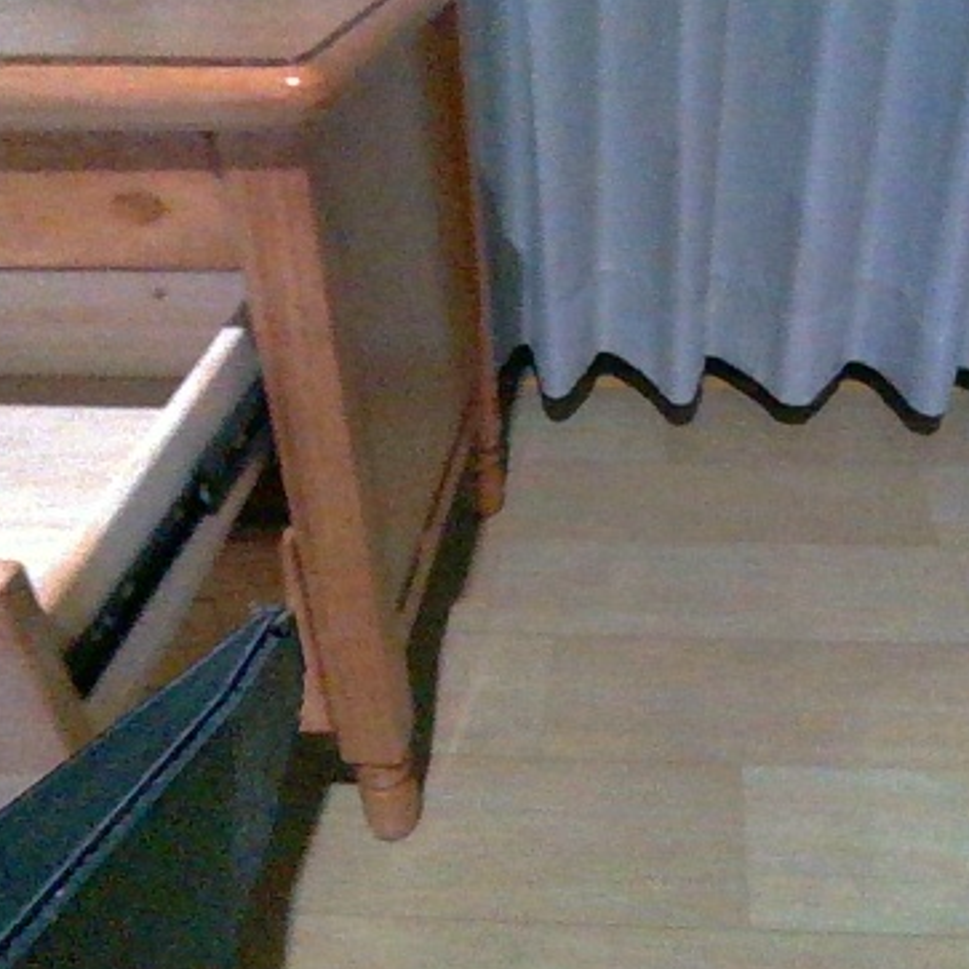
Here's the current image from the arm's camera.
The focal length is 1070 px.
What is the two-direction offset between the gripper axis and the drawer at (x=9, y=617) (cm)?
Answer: 18.9 centimetres left and 13.2 centimetres down
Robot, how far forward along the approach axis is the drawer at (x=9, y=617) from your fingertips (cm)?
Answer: 15.5 centimetres
